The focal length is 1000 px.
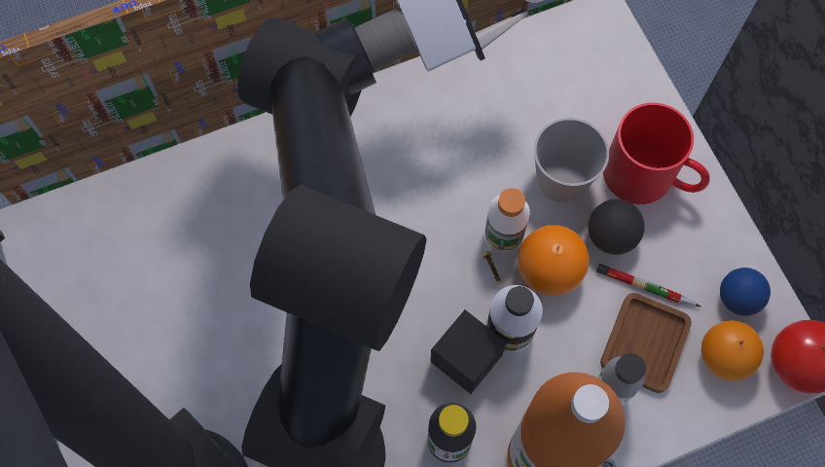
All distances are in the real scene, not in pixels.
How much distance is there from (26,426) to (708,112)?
5.230ft

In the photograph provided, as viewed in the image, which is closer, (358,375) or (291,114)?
(358,375)

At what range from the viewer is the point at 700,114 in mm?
1959

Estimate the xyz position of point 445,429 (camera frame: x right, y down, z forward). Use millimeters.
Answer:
(33, 199, 1017)

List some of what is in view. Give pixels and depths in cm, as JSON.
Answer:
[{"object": "marker", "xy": [644, 285], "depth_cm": 119.6}]

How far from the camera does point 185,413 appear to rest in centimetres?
101.1

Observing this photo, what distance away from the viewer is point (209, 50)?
1273 mm

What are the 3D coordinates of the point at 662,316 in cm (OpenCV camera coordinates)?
(29.7, 9.9, 119.0)

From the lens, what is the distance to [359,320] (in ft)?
2.464

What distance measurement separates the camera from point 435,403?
115.6 cm

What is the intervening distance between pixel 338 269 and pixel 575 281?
47.5cm

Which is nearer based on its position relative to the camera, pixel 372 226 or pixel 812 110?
pixel 372 226

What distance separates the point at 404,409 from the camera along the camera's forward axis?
115.4 centimetres

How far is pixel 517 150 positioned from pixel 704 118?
0.815m

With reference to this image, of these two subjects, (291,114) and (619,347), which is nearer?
(291,114)

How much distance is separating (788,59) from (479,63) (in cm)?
58.8

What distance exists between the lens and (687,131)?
1.179 metres

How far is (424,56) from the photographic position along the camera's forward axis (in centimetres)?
108.6
